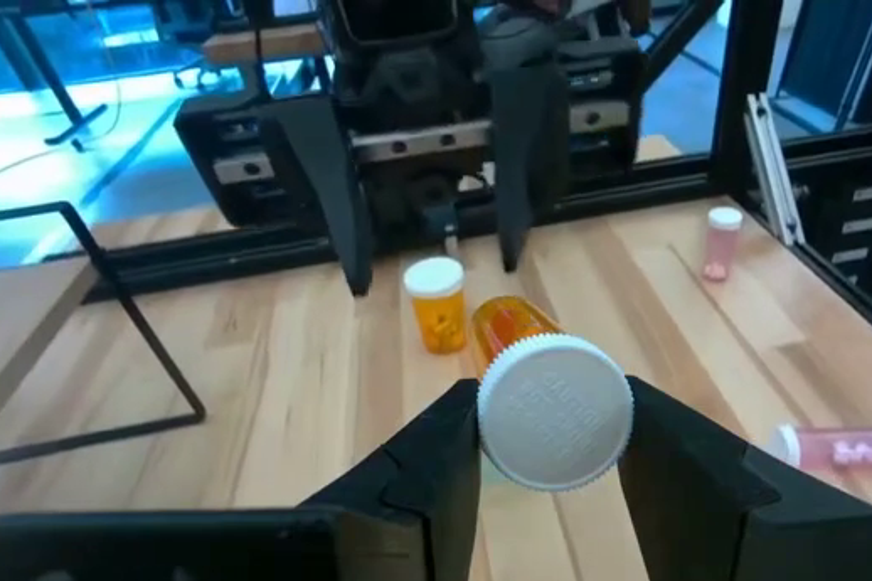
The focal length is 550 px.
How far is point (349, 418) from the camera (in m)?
0.396
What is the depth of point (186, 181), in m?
2.715
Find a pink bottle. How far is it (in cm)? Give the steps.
Pixel: (723, 218)
Opposite edges: (718, 279), (726, 207)
Span in the image = sqrt((726 - 718)**2 + (279 - 207)**2) = 72 px
Physical span ~ 6.3 cm
Distance from the camera = focal length * physical span / span in the image = 550 * 6.3 / 72 = 48.1 cm
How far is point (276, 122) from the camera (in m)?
0.195
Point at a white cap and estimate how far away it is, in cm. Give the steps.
Pixel: (554, 393)
Opposite edges: (555, 334), (555, 490)
Span in the image = 490 - 334 = 156 px
Physical span ~ 2.7 cm
Distance from the camera = focal length * physical span / span in the image = 550 * 2.7 / 156 = 9.5 cm
